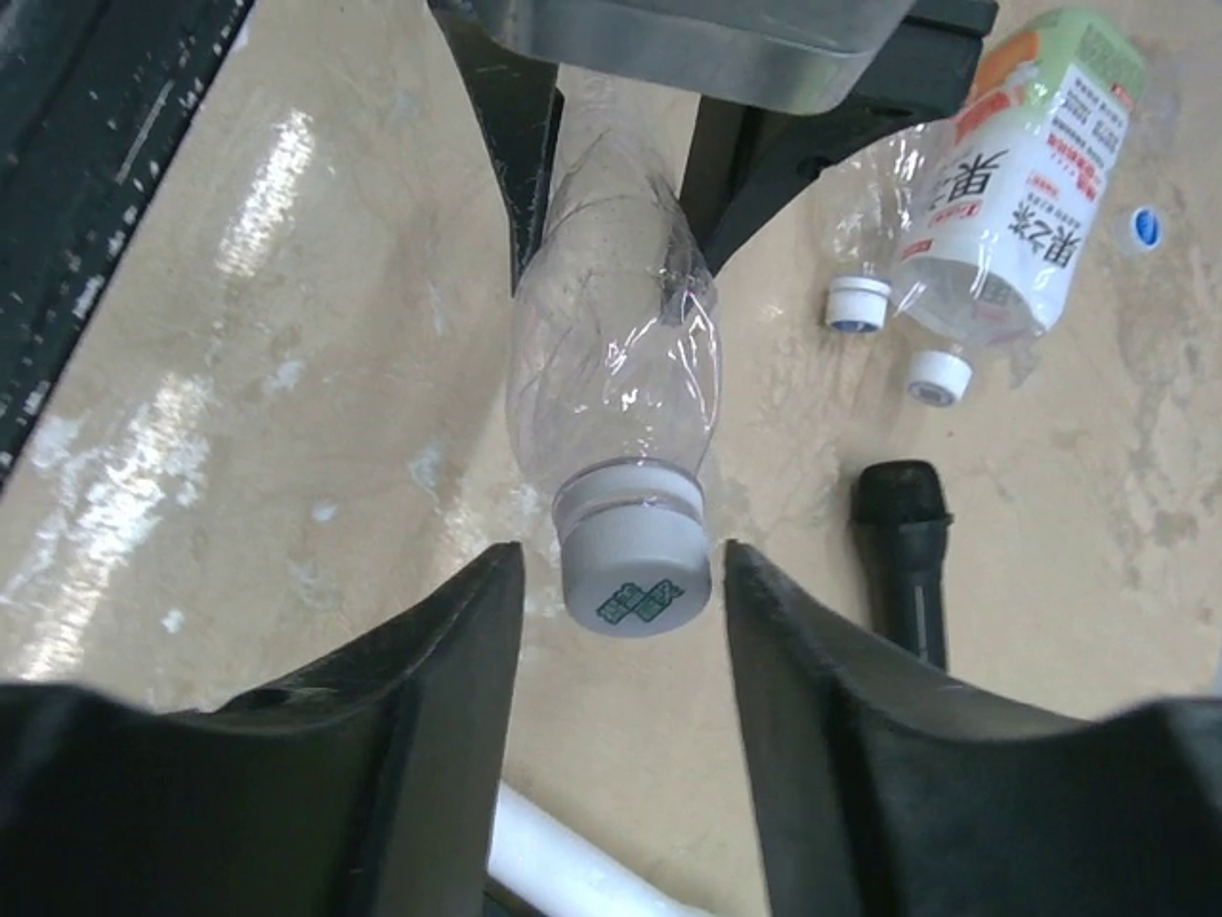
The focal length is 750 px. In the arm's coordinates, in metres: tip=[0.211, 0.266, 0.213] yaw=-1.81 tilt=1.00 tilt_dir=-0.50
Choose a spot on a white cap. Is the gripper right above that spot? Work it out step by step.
White cap: pixel (631, 520)
Where the gripper would land: (619, 560)
Offset right in the image ≈ -0.001 m
Offset up in the image ≈ 0.008 m
Image right, in the arm's axes = (cos(yaw), sin(yaw)) = (cos(-1.81), sin(-1.81)) = (-0.237, -0.972)
Image up, in the arm's axes = (-sin(yaw), cos(yaw)) = (0.972, -0.237)
Move = offset right * image right + offset up * image up = -0.001 * (-0.237, -0.972) + 0.008 * (0.972, -0.237) = (0.008, -0.001) m
Target = tip + move = (0.211, 0.266) + (0.008, -0.001) = (0.219, 0.265) m
Distance to move = sqrt(0.008^2 + (-0.001)^2) = 0.008 m
Lined up (within 0.02 m)? 0.008 < 0.02, so yes
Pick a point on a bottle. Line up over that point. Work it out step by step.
Bottle: pixel (613, 392)
Where the gripper would land: (619, 560)
Offset right in the image ≈ 0.001 m
Offset up in the image ≈ 0.034 m
Image right, in the arm's axes = (cos(yaw), sin(yaw)) = (cos(-1.81), sin(-1.81)) = (-0.237, -0.972)
Image up, in the arm's axes = (-sin(yaw), cos(yaw)) = (0.972, -0.237)
Move = offset right * image right + offset up * image up = 0.001 * (-0.237, -0.972) + 0.034 * (0.972, -0.237) = (0.033, -0.009) m
Target = tip + move = (0.211, 0.266) + (0.033, -0.009) = (0.244, 0.257) m
Distance to move = sqrt(0.033^2 + (-0.009)^2) = 0.034 m
Lined up before the move (within 0.02 m)? 0.034 >= 0.02, so no
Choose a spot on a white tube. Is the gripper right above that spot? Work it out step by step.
White tube: pixel (541, 860)
Where the gripper would land: (619, 560)
Offset right in the image ≈ 0.033 m, after correcting for the viewing angle (in raw pixels, the point is left of the landing spot)
Offset up in the image ≈ -0.134 m
Image right, in the arm's axes = (cos(yaw), sin(yaw)) = (cos(-1.81), sin(-1.81)) = (-0.237, -0.972)
Image up, in the arm's axes = (-sin(yaw), cos(yaw)) = (0.972, -0.237)
Move = offset right * image right + offset up * image up = 0.033 * (-0.237, -0.972) + (-0.134) * (0.972, -0.237) = (-0.138, 0.000) m
Target = tip + move = (0.211, 0.266) + (-0.138, 0.000) = (0.073, 0.266) m
Distance to move = sqrt((-0.138)^2 + 0.000^2) = 0.138 m
Lined up (within 0.02 m)? 0.138 >= 0.02, so no
